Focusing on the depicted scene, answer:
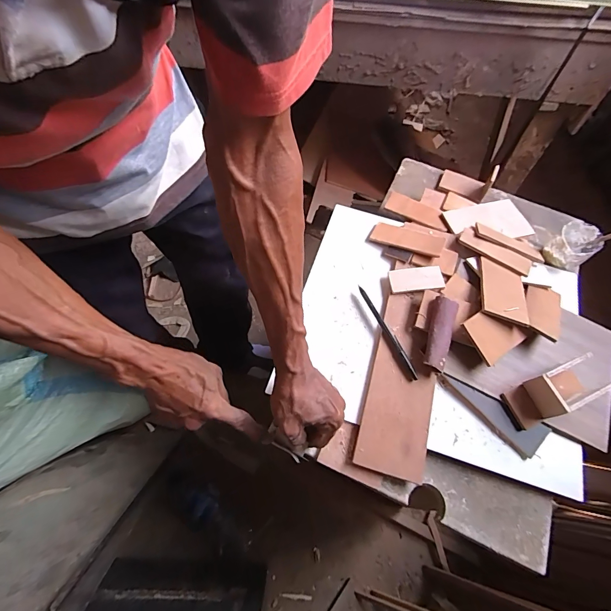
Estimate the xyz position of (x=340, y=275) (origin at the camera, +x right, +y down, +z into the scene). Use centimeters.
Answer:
(5.4, -4.6, 54.4)

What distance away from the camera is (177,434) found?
36.89 inches

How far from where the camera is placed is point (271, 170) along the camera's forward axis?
0.293 m

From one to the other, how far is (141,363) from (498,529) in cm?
43.7

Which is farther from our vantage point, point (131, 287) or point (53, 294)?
point (131, 287)

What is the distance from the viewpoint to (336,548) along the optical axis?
86.0 centimetres

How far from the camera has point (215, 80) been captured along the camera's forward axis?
243 millimetres

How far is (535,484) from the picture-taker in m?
0.424

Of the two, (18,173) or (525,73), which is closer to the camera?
(18,173)

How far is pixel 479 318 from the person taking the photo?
0.476m

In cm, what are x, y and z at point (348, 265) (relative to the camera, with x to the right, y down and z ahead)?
(6.7, -6.2, 55.2)

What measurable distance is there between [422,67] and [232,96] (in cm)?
73.6

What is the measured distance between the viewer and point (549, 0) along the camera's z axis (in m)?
0.692

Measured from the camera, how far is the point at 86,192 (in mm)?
385

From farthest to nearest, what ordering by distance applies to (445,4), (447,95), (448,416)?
(447,95) → (445,4) → (448,416)

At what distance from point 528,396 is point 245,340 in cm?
72.1

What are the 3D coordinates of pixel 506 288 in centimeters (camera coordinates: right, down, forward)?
(28.7, -2.4, 50.7)

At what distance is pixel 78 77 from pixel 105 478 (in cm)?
73.6

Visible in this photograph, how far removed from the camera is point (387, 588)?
0.824 meters

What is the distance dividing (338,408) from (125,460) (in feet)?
2.094

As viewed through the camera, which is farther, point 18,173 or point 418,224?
point 418,224

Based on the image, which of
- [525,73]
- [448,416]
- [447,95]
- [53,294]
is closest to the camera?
[53,294]

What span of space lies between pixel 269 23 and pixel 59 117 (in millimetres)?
154
